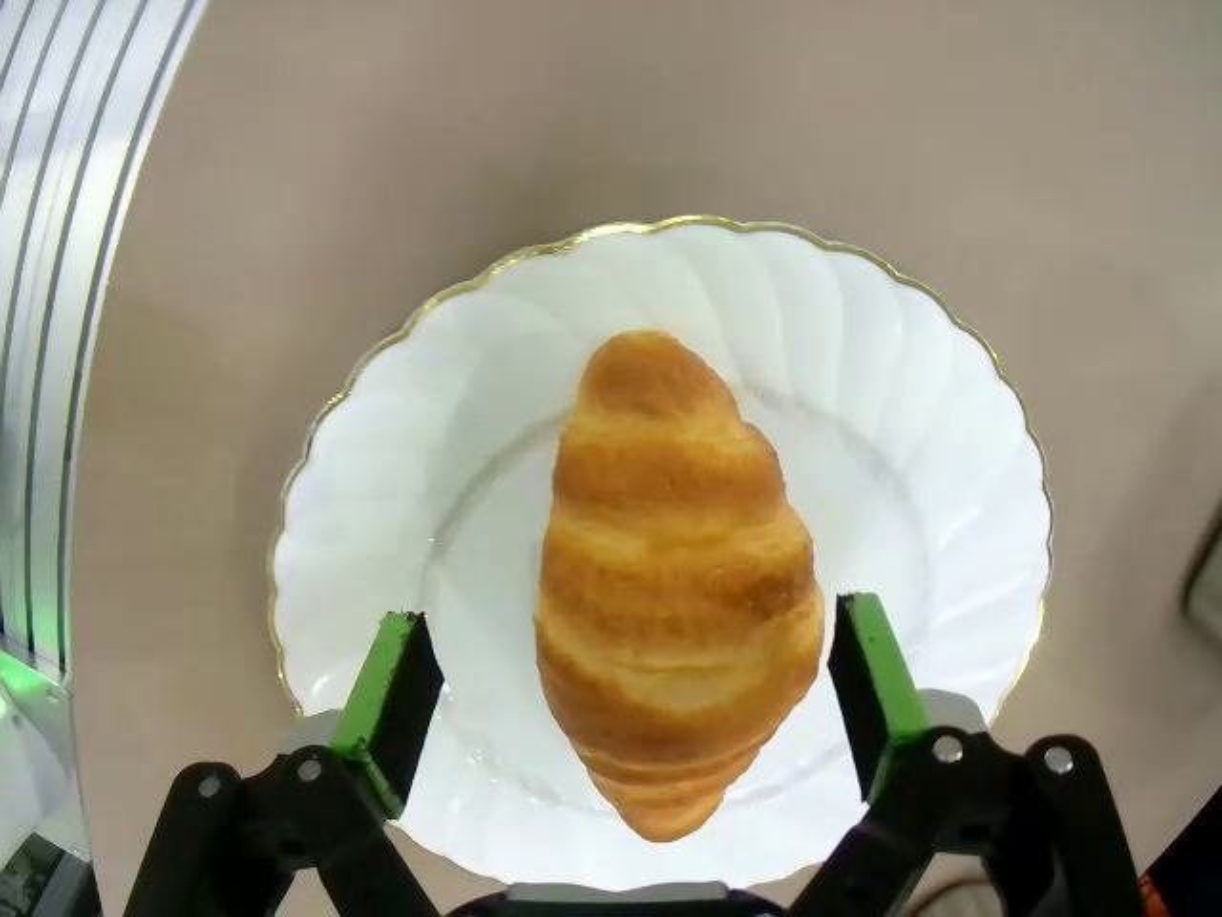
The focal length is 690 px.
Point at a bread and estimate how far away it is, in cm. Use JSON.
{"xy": [680, 602], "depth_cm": 13.3}
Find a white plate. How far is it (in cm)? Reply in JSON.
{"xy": [417, 495], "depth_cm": 16.2}
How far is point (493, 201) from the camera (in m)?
0.148
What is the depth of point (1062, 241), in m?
0.156
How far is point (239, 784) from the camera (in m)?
0.090
